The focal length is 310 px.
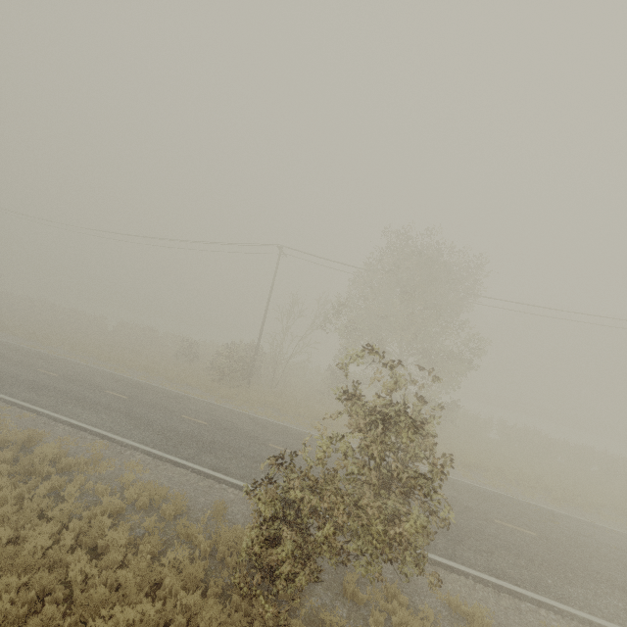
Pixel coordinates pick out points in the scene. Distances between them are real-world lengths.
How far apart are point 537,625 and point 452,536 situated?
2959 millimetres

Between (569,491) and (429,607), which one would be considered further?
(569,491)

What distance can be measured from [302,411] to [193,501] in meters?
12.0

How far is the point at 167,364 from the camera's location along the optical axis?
27.1 meters

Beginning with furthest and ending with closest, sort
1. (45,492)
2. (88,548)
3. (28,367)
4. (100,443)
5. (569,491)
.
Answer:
(28,367)
(569,491)
(100,443)
(45,492)
(88,548)

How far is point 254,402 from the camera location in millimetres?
21500

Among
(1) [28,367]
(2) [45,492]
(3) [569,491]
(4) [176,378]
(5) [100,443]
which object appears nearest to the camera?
(2) [45,492]

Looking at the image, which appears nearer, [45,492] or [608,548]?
[45,492]

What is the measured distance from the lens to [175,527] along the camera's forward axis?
8953 millimetres

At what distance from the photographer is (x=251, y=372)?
2591 cm

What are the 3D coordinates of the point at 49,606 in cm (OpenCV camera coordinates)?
(-489, 544, 581)

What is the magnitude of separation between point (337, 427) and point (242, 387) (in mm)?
8543

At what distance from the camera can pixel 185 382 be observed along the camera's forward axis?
23.6 m

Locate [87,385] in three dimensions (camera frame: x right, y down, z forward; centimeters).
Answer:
(-1281, 408, 1778)

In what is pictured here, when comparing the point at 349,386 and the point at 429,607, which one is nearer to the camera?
the point at 429,607

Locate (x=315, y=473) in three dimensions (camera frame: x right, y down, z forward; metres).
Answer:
(0.10, 6.81, 13.33)

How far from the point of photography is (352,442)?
18.6 metres

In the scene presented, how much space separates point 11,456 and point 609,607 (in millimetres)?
18979

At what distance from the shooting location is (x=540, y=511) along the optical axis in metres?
14.5

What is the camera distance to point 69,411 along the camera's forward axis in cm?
1424

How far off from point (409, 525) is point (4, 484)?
1078 cm
